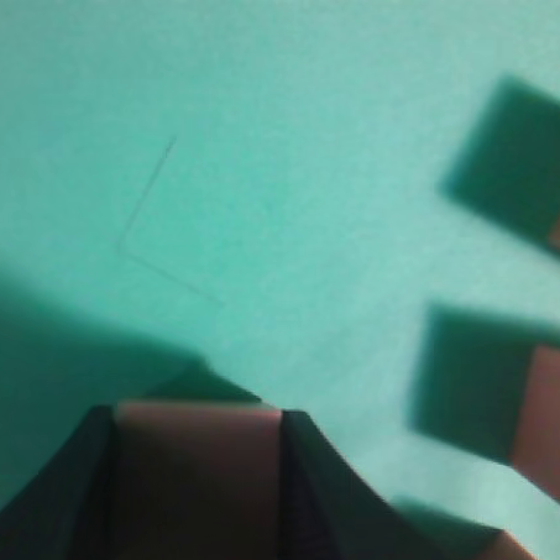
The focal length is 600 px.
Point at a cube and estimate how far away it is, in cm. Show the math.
Position in the image: (551, 448)
Opposite edges: (551, 347), (551, 495)
Span in pixels = 495 - 347 = 148 px
Real span ≈ 3.1 cm
Depth = focal length * real span / span in pixels = 600 * 3.1 / 148 = 12.6 cm
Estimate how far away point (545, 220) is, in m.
0.142
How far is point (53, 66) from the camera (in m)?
0.140
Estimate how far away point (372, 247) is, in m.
0.142
